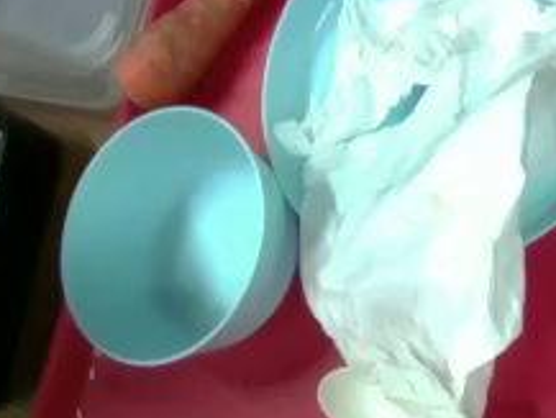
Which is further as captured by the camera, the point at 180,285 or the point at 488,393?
the point at 180,285

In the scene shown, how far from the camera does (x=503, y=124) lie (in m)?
0.293

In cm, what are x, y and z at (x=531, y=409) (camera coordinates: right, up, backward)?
(10.2, -8.1, -32.0)

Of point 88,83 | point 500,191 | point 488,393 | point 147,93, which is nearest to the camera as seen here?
point 500,191

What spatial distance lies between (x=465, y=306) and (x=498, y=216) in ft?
0.124

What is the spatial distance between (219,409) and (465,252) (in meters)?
0.163

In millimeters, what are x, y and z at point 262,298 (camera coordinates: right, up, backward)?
(-5, -40, -375)

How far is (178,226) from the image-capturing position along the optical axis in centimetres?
44.8

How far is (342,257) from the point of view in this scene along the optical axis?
0.351 m

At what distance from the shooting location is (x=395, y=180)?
13.44 inches

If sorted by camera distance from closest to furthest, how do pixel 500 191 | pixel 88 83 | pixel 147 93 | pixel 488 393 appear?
1. pixel 500 191
2. pixel 488 393
3. pixel 147 93
4. pixel 88 83

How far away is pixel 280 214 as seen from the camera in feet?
1.239

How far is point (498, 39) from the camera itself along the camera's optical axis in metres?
0.341

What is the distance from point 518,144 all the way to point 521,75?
1.08 inches

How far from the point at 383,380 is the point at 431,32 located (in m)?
0.155

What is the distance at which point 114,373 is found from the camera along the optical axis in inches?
17.94

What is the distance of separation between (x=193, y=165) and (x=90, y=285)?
7.7 cm

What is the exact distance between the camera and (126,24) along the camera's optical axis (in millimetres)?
503

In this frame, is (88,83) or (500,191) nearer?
(500,191)

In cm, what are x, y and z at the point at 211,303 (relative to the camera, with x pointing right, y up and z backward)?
(-3.0, -4.7, -42.3)

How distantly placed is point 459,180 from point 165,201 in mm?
191

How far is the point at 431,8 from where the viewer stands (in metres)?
0.373
